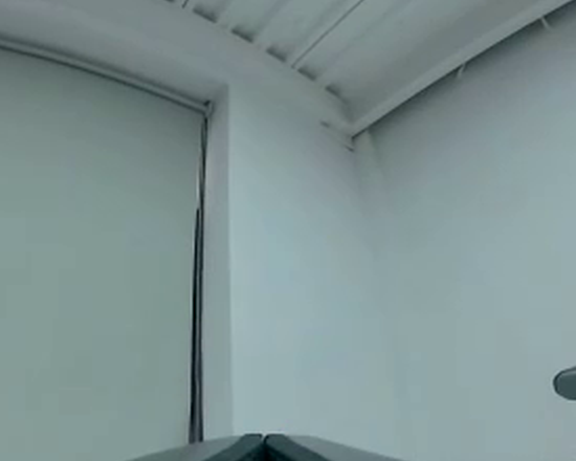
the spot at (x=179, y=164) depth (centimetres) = 140.9
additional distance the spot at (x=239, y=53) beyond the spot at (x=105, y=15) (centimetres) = 43.2
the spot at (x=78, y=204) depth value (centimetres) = 103.9
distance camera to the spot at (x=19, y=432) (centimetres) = 63.3
